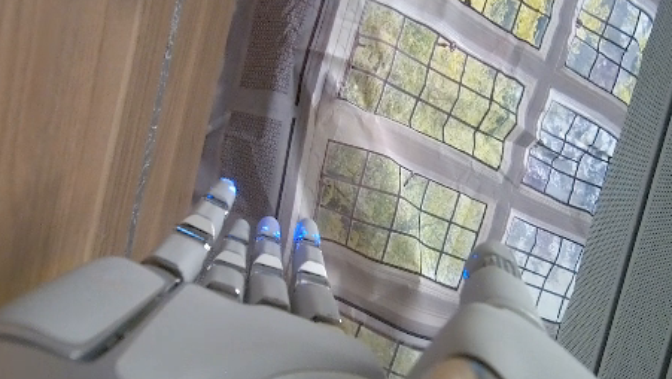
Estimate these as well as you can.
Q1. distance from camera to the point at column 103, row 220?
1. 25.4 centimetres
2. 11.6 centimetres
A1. 1

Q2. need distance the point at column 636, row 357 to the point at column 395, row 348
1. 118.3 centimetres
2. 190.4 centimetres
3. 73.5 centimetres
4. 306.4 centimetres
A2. 1

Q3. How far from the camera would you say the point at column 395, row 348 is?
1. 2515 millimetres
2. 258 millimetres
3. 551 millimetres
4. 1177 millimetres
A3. 3

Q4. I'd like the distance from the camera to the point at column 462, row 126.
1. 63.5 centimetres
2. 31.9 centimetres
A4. 1

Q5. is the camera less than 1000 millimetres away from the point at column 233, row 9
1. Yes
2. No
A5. 1

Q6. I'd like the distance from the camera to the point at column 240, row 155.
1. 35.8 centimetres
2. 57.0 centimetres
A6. 2

